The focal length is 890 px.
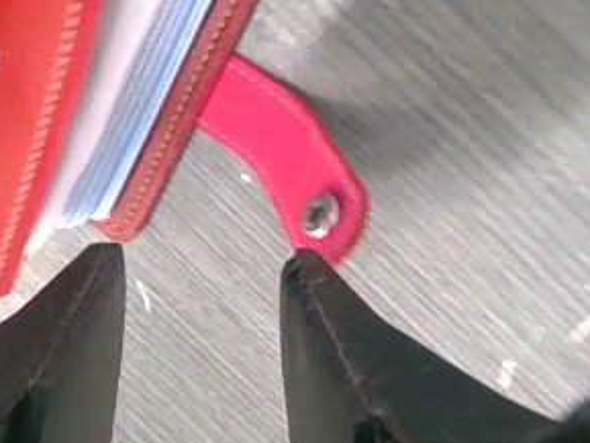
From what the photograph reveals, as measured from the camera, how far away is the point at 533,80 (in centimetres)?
18.1

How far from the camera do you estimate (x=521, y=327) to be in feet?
0.690

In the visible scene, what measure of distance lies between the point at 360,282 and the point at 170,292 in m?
0.053

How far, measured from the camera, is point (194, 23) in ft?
0.565

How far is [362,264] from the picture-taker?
21.5 cm

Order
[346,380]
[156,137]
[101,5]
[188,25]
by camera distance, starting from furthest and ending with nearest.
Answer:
[156,137], [188,25], [101,5], [346,380]

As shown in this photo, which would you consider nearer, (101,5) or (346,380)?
(346,380)

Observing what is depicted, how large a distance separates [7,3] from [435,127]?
3.64 inches

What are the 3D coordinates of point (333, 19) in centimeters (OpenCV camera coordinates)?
(0.8, -4.3, 18.7)

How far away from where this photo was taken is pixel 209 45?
0.186m

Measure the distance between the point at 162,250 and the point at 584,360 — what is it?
0.105 meters

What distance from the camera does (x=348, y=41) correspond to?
188 millimetres

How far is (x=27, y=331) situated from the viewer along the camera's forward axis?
10.1 cm

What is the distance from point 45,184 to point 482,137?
0.091m

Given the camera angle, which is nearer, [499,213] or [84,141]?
[84,141]

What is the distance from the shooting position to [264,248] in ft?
0.725

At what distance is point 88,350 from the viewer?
10.5 cm

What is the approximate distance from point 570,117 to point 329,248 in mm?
60

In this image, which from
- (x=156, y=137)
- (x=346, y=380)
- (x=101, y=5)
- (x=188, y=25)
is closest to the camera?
(x=346, y=380)

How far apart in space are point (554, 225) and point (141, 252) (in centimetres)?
10.3

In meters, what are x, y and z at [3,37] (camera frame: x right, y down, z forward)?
(-0.055, -0.035, 0.160)

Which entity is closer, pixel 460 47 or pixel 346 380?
pixel 346 380

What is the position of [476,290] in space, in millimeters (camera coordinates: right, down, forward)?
(41, 16, 209)
